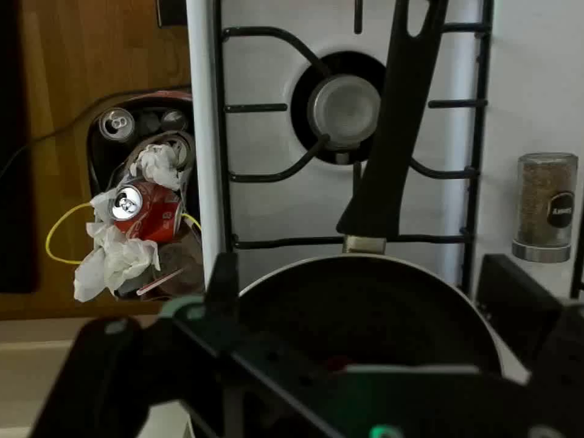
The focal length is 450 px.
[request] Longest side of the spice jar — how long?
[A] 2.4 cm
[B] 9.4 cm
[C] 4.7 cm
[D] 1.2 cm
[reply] [B] 9.4 cm
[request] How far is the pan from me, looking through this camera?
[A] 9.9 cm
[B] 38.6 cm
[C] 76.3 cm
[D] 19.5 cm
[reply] [B] 38.6 cm
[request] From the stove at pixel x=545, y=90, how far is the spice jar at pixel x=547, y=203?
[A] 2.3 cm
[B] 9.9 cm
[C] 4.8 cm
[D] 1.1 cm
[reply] [B] 9.9 cm
